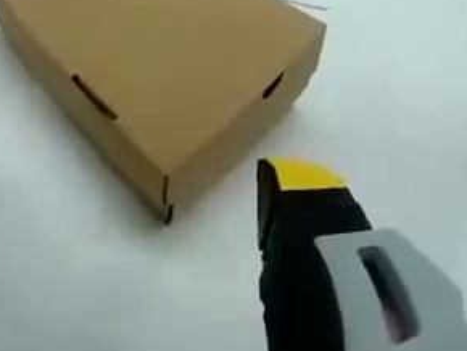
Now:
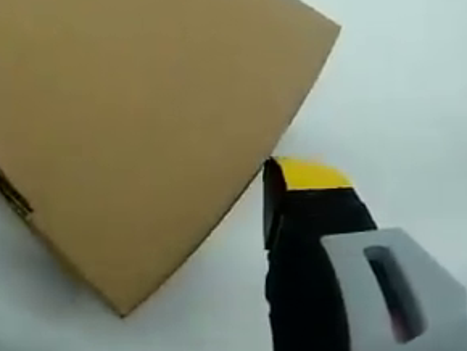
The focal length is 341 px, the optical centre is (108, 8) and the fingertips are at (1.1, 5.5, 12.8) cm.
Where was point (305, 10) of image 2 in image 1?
[299, 16]
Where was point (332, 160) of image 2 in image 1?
[331, 158]
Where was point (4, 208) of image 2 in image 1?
[81, 159]
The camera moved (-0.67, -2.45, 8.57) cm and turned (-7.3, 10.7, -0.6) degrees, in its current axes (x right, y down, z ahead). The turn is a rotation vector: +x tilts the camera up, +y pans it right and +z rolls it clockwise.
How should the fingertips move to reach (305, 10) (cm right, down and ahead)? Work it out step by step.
Match in image 1: (299, 16)
Lens distortion: large, but it has little effect on this depth
Corrected for the turn = (299, 16) rotated by (7.3, -10.7, 0.6) degrees = (223, -25)
Disparity in x = 223 − 305 = -82 px
Pixels from centre = 223 − 108 = 115 px
Depth = (focal length × move right − pixels from centre × move ahead) ÷ disparity = (341 × (-0.67) − 115 × 8.57) ÷ (-82) = (-228.47 − 985.55) ÷ (-82) = -1214.02 ÷ (-82) = 14.8 cm
Right of the camera ≈ 9.7 cm
Down from the camera ≈ 0.1 cm
From the fingertips = (right, down, depth) − fingertips = (9.7, 0.1, 14.8) − (1.1, 5.5, 12.8) = (8.6, -5.4, 2.0) cm
Between the fingers? no
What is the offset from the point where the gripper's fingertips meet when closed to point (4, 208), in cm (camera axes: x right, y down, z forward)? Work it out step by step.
Match in image 1: (81, 159)
Lens distortion: too large to triangulate
Depth ≈ 15.9 cm
Right of the camera ≈ -5.8 cm
Down from the camera ≈ 11.1 cm
From the fingertips = (right, down, depth) − fingertips = (-5.8, 11.1, 15.9) − (1.1, 5.5, 12.8) = (-6.9, 5.6, 3.1) cm
Between the fingers? no
